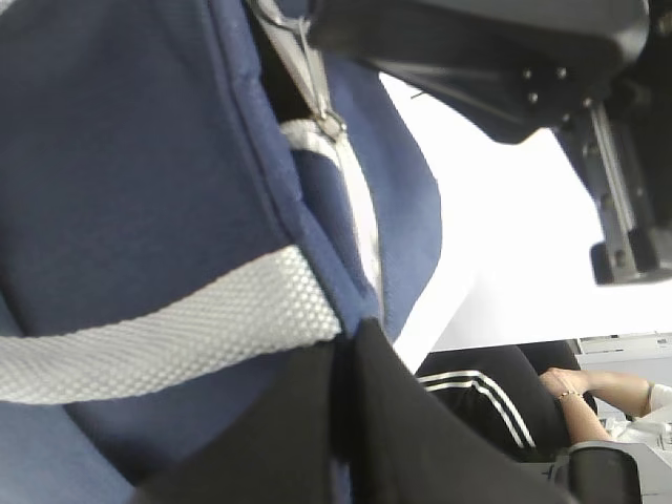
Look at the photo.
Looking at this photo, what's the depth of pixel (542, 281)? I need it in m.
About 0.740 m.
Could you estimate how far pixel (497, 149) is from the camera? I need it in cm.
The depth is 70.8 cm.
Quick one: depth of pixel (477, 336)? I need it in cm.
Pixel (477, 336) sits about 81.9 cm away.
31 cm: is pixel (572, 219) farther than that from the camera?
yes
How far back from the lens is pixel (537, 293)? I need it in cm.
74.9 cm or so.
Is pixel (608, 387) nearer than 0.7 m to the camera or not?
no
